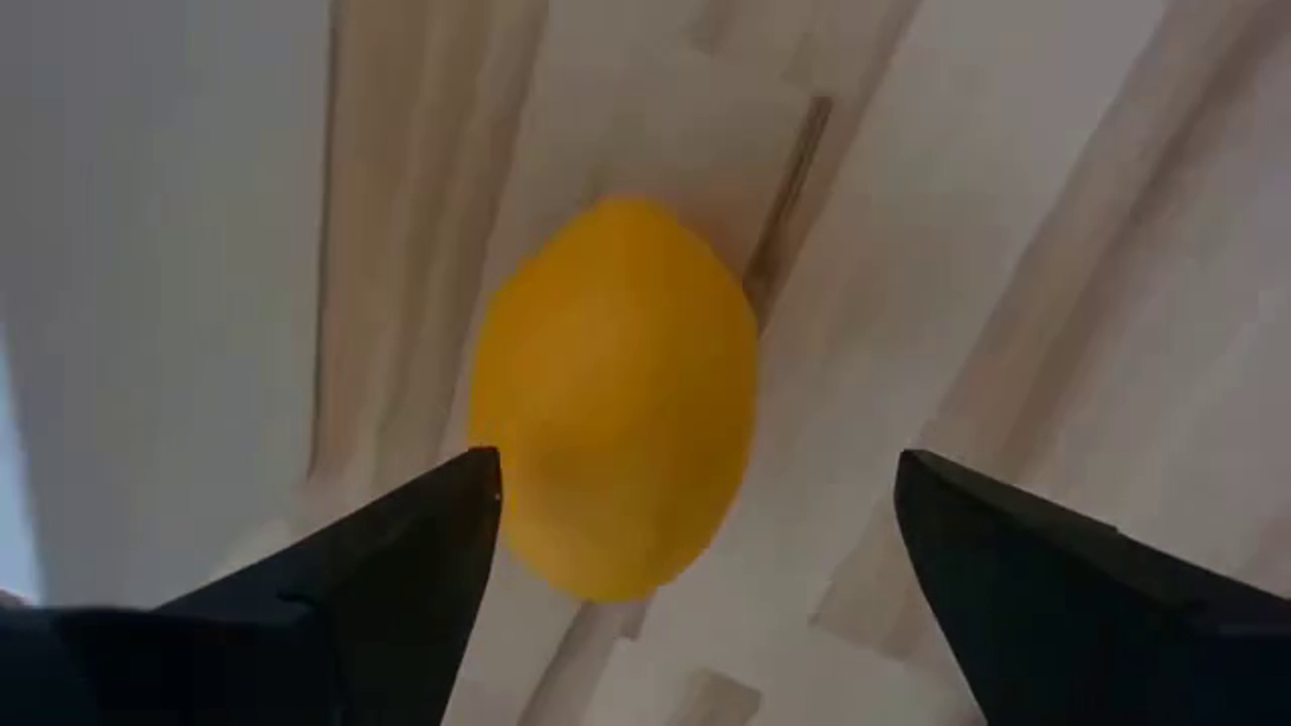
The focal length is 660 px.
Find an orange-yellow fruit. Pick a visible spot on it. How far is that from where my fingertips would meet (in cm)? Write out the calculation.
Where the fingertips would meet: pixel (710, 483), depth ≈ 11.0 cm
Orange-yellow fruit: pixel (616, 392), depth ≈ 11.5 cm
Forward = object depth - fingertip depth = 11.5 - 11.0 = 0.5 cm
Right of the fingertips ≈ -1.6 cm
Down from the fingertips ≈ -1.5 cm
Total distance = √(forward² + right² + down²) = √(0.5² + (-1.6)² + (-1.5)²) = 2.2 cm
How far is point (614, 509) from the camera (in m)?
0.117
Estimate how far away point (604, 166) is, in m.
0.147
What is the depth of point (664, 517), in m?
0.121
